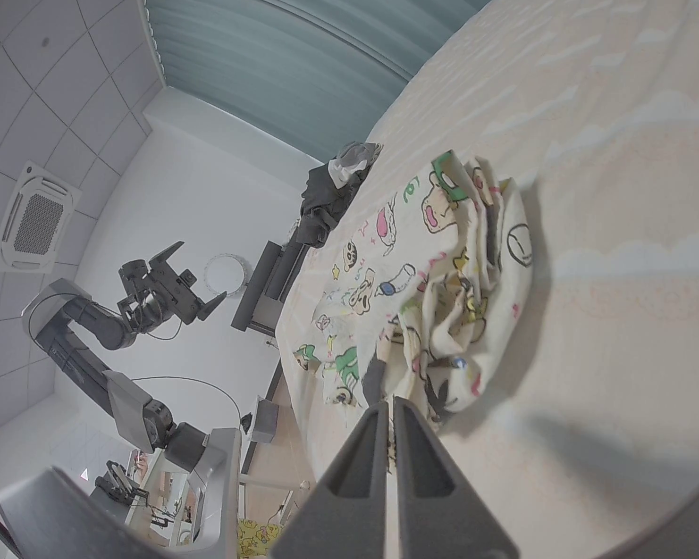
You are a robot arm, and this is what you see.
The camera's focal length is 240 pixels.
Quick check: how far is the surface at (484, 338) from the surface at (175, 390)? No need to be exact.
3471 millimetres
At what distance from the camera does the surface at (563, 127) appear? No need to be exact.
109 millimetres
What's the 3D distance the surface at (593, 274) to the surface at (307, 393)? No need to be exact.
381 millimetres
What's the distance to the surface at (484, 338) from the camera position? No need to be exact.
105 millimetres
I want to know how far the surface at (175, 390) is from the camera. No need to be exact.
2492 millimetres
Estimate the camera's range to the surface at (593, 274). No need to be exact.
76 millimetres
